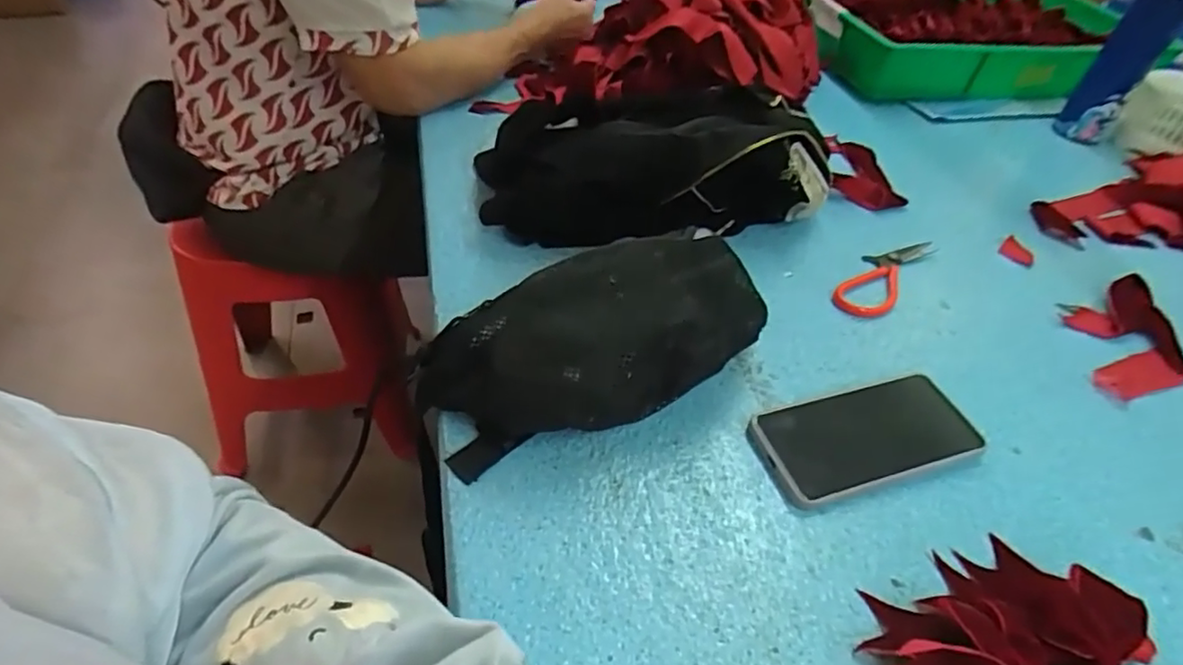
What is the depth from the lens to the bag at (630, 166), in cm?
63.8
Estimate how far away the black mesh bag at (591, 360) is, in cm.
46.2
